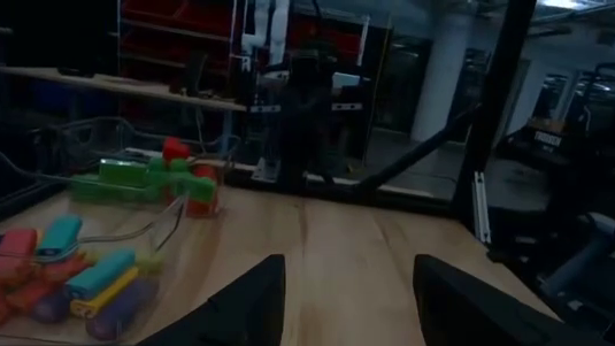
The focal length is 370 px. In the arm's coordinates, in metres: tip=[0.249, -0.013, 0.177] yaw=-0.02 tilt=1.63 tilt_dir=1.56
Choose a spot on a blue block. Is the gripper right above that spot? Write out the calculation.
Blue block: pixel (84, 286)
Spot straight below the gripper: below the picture
Gap right in the picture ≈ -0.203 m
Gap up in the picture ≈ 0.197 m
Picture right, in the arm's axes = (cos(yaw), sin(yaw)) = (cos(-0.02), sin(-0.02)) = (1.000, -0.020)
Picture up, in the arm's axes = (-sin(yaw), cos(yaw)) = (0.020, 1.000)
Move = gap right · picture right + gap up · picture up = -0.203 · (1.000, -0.020) + 0.197 · (0.020, 1.000) = (-0.199, 0.201) m
Target = tip + move = (0.249, -0.013) + (-0.199, 0.201) = (0.050, 0.188) m
Length of the move = √((-0.199)² + 0.201²) = 0.283 m
Lined up (within 0.02 m)? 0.283 ≥ 0.02, so no
